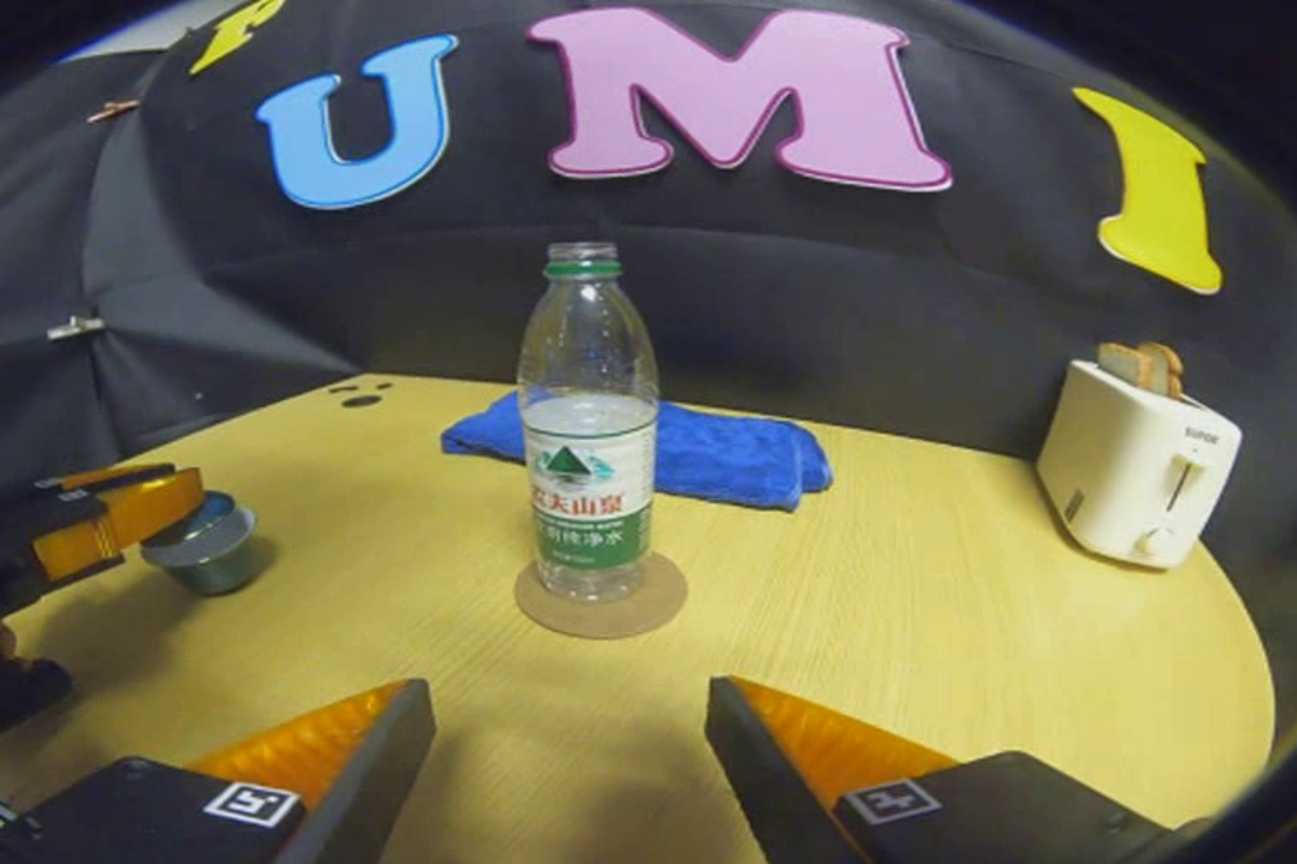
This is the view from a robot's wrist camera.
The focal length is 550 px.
(1) Before the grasp: does the bottle fit within a 13 cm grip aperture?
Solution: Yes.
(2) Find the distance between the bottle at (586, 346) and the blue towel at (715, 466).
Solution: Somewhere around 20.7 cm.
(3) Work out how far the blue towel is from the camera's viewpoint.
Solution: 39.8 cm, roughly.
